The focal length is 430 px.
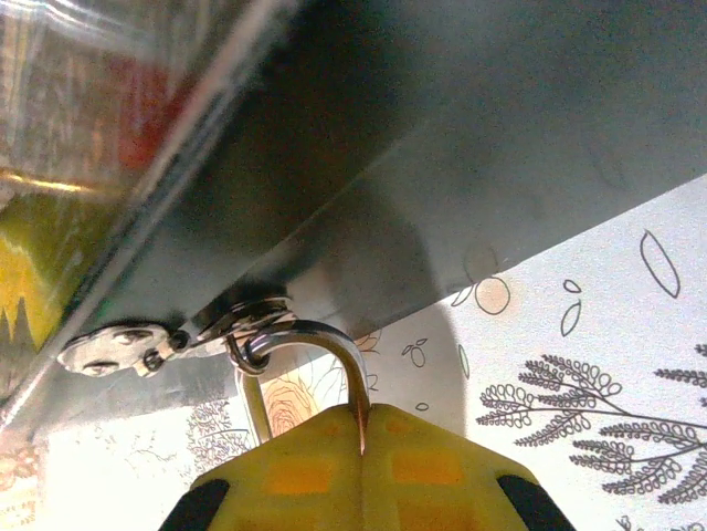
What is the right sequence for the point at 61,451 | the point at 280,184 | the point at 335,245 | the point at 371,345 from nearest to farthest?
the point at 280,184
the point at 335,245
the point at 371,345
the point at 61,451

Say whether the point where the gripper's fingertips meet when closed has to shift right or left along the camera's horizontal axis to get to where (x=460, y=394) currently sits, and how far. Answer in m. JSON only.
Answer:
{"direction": "right", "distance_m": 0.025}

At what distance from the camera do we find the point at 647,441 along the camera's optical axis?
3.20 inches

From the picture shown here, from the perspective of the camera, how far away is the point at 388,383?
12.7 centimetres

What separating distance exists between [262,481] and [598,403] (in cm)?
6.8

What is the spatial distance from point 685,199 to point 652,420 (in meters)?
0.042

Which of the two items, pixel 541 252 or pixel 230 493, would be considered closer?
pixel 230 493

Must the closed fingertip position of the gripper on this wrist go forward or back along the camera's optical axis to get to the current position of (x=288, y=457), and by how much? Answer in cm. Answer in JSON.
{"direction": "back", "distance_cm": 2.3}

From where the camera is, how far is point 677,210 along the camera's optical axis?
7.9 centimetres

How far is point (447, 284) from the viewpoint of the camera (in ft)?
0.347

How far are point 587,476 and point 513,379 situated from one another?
0.024m

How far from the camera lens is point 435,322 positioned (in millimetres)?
116

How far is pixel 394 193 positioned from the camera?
2.50 inches

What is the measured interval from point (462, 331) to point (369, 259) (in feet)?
0.136

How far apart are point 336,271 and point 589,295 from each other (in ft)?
0.174

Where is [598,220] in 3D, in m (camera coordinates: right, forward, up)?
(0.049, 0.087, 0.009)

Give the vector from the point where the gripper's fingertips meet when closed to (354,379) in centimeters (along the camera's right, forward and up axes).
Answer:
(-0.2, 0.3, 1.0)

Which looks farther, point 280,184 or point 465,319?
point 465,319

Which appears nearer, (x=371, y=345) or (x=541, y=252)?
(x=541, y=252)

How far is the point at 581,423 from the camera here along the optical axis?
0.294ft

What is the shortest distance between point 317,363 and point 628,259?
0.101m

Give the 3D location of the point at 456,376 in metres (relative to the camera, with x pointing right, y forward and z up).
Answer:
(0.026, 0.111, -0.029)

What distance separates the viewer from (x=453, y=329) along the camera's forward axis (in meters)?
0.112

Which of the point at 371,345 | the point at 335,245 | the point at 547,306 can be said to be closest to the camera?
the point at 335,245

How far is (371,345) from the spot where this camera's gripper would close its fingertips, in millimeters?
41

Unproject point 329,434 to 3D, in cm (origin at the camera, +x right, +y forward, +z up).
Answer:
(-0.5, 7.7, -3.0)

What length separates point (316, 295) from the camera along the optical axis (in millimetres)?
92
